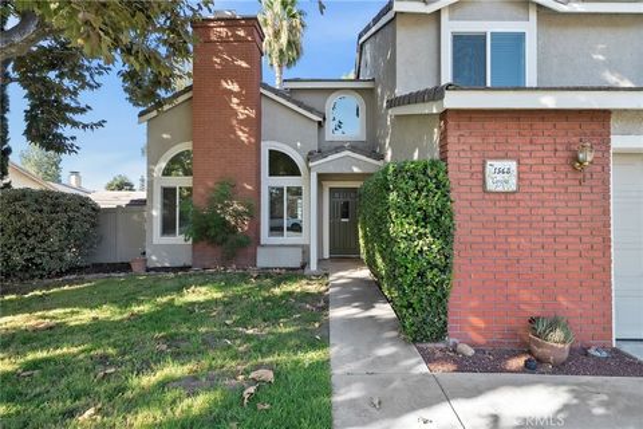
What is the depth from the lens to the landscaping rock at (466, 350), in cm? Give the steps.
Opposite edges: (455, 347), (475, 352)
Real size parallel to the image plane ≈ 27.4 cm
Size in pixels = √((475 − 455)² + (352 − 347)²) = 21 px
Focal length ≈ 370 px
Distance = focal length × real size / size in pixels = 370 × 27.4 / 21 = 482.8 cm
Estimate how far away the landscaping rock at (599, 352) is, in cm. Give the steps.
Opposite edges: (586, 349), (610, 355)
Real size parallel to the image plane ≈ 32.7 cm
Size in pixels = √((610 − 586)² + (355 − 349)²) = 25 px
Distance = focal length × real size / size in pixels = 370 × 32.7 / 25 = 484.0 cm
